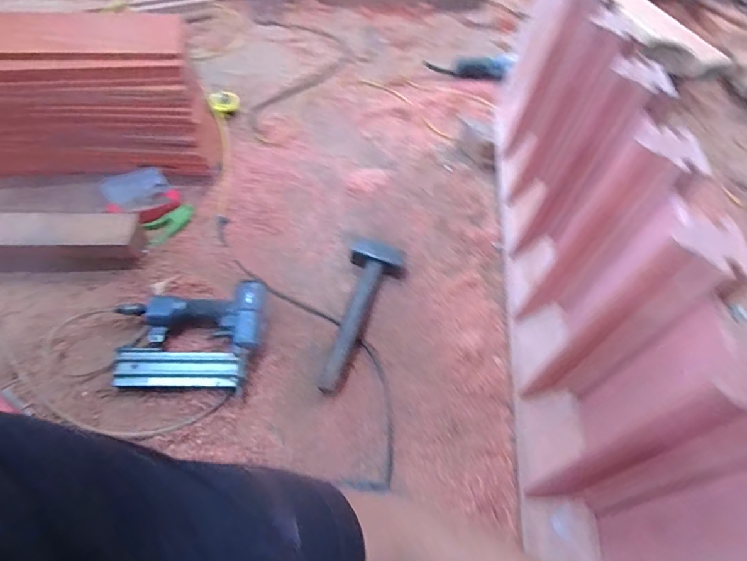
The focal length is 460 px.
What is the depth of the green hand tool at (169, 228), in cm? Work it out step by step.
Edge pixels: (146, 230), (193, 206)
Physical size parallel to the image plane ≈ 11.3 cm
Size in pixels = √((193 − 146)² + (230 − 206)²) = 53 px
Distance from the camera = focal length × physical size ÷ size in pixels = 460 × 11.3 ÷ 53 = 98.1 cm
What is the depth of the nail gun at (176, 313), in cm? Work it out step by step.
Edge pixels: (115, 311), (264, 311)
Physical size parallel to the image plane ≈ 26.8 cm
Size in pixels = 264 − 115 = 149 px
Distance from the camera = focal length × physical size ÷ size in pixels = 460 × 26.8 ÷ 149 = 82.7 cm
